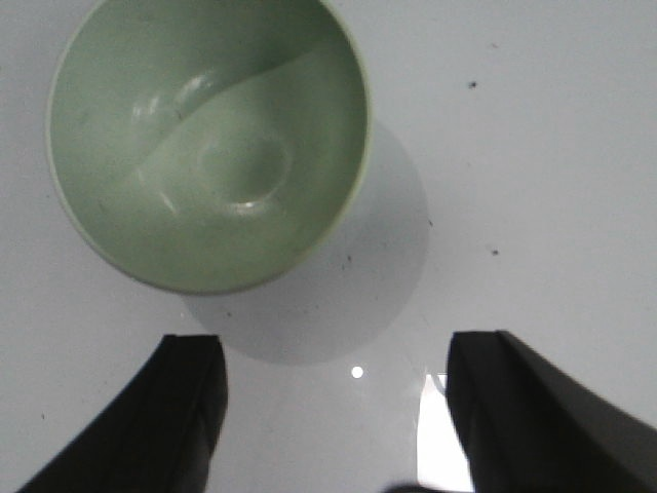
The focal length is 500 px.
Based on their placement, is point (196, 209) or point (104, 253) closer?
point (104, 253)

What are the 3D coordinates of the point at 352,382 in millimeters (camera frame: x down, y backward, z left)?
(73, -250, -14)

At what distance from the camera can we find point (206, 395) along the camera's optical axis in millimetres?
96

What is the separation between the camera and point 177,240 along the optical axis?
23.6 centimetres

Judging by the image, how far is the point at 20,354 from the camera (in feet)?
0.88

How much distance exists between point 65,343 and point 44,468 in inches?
8.37

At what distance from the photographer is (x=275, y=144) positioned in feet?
0.86

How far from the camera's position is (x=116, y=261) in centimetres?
20.5

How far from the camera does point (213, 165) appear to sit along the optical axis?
265 millimetres

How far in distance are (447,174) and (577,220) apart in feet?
0.21

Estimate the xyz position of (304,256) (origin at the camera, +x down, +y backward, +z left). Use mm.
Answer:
(9, -199, 8)

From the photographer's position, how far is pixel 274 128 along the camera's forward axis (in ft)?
0.86

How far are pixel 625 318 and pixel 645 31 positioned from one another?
14.0cm

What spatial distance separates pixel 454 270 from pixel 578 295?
58 mm

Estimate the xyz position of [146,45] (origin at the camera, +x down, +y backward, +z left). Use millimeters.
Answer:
(-87, -235, 83)

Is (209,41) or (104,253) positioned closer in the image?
(104,253)

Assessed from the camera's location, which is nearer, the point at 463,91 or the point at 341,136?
the point at 341,136

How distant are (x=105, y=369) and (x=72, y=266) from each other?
0.185 feet

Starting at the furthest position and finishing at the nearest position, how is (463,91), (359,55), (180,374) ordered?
(463,91), (359,55), (180,374)

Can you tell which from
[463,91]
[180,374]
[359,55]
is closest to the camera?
[180,374]

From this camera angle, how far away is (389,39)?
261 millimetres

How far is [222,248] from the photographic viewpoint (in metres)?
0.24
